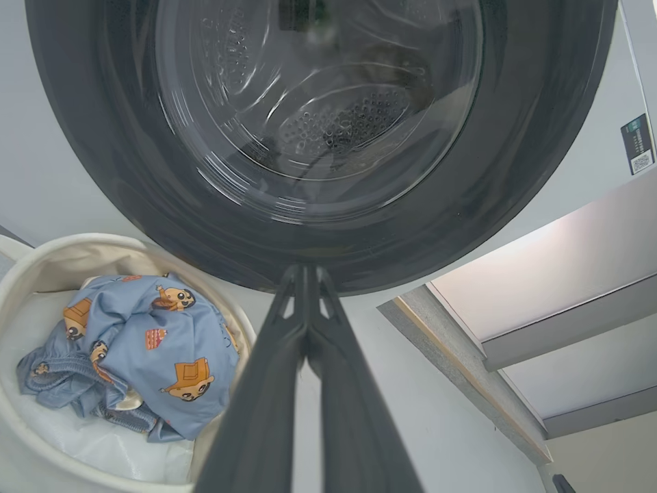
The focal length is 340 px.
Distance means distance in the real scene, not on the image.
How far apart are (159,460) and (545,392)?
217.9cm

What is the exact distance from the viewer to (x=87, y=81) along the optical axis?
0.278 meters

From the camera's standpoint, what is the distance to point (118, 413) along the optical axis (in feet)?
1.120

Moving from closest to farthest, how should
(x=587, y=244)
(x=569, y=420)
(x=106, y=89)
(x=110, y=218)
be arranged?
(x=106, y=89), (x=110, y=218), (x=587, y=244), (x=569, y=420)

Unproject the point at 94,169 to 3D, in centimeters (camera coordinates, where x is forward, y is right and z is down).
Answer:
(32.1, -23.5, -7.7)

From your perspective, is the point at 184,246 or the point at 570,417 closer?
the point at 184,246

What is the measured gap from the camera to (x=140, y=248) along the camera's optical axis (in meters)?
0.413

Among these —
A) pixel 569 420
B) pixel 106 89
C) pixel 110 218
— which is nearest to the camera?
pixel 106 89

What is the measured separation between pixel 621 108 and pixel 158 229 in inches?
18.90

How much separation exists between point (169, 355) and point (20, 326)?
0.175 meters

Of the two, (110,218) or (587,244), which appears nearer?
(110,218)

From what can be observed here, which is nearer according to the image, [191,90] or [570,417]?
[191,90]

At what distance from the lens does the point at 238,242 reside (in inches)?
15.28

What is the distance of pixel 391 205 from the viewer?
0.387 m

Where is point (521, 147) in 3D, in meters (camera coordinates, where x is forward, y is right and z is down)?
(0.305, 0.174, -0.089)

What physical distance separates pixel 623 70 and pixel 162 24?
412mm

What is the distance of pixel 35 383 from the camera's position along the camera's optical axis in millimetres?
313

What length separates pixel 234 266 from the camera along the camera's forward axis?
390mm

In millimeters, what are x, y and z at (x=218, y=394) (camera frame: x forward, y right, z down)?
(378, -125, 168)

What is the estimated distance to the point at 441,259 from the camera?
1.216ft

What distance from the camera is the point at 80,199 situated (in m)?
0.401

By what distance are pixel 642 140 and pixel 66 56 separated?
53.9 centimetres

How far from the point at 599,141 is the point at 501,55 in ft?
0.477
